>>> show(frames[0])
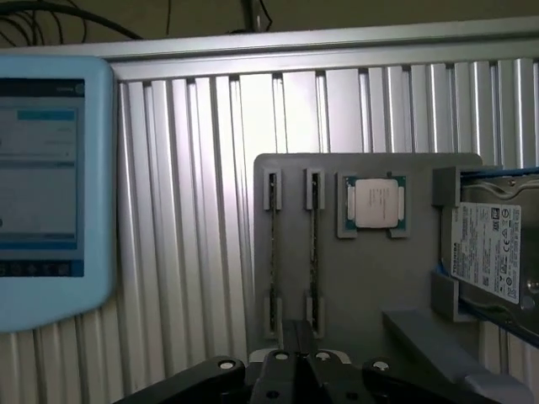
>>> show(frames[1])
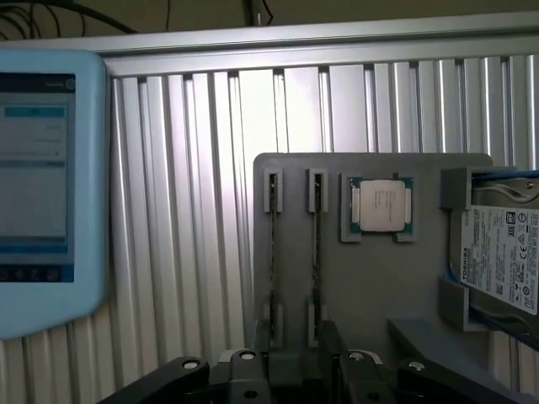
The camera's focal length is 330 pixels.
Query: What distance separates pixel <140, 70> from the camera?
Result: Around 28.9 centimeters.
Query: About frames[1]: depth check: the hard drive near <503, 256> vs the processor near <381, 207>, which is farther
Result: The processor.
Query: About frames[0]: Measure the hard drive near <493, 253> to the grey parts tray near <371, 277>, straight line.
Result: Around 10.3 centimeters.
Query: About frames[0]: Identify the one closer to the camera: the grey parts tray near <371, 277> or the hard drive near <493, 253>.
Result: The hard drive.
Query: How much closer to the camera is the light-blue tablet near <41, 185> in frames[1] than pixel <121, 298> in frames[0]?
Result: 5.0 centimeters.
